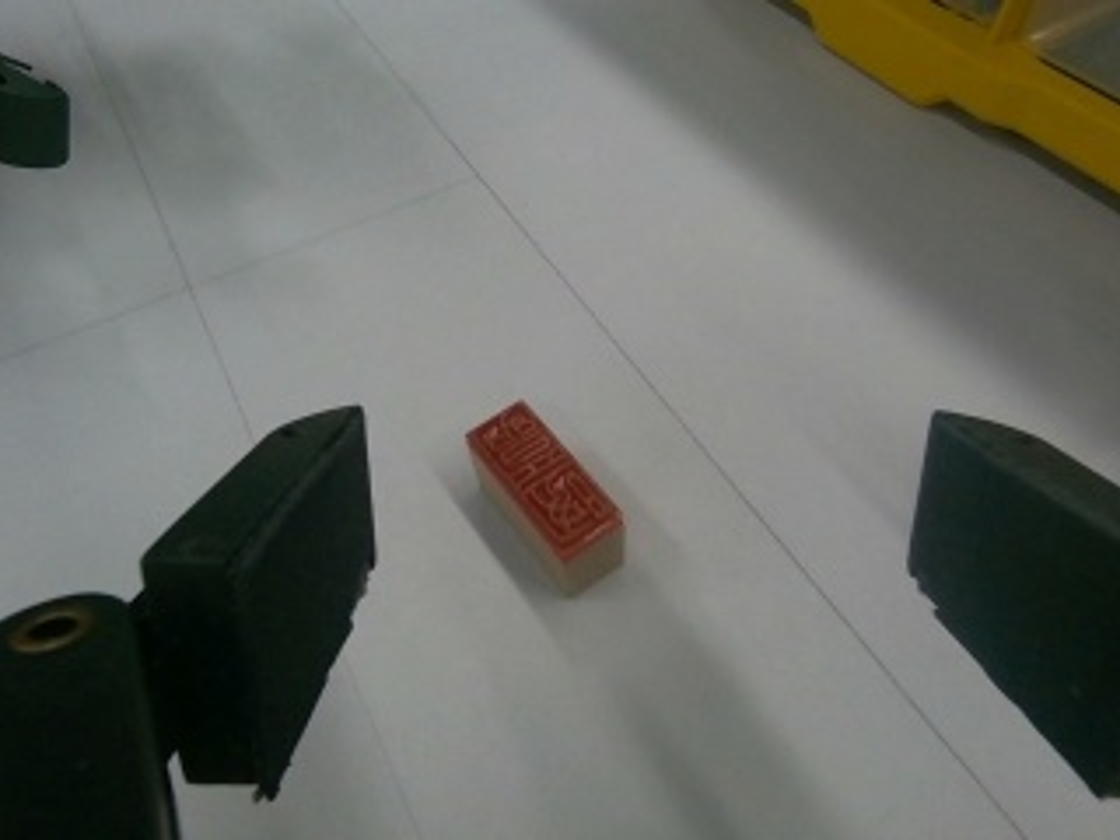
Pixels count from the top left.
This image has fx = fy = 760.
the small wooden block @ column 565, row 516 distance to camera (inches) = 5.8
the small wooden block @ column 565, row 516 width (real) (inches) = 0.6
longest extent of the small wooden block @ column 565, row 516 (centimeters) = 4.0
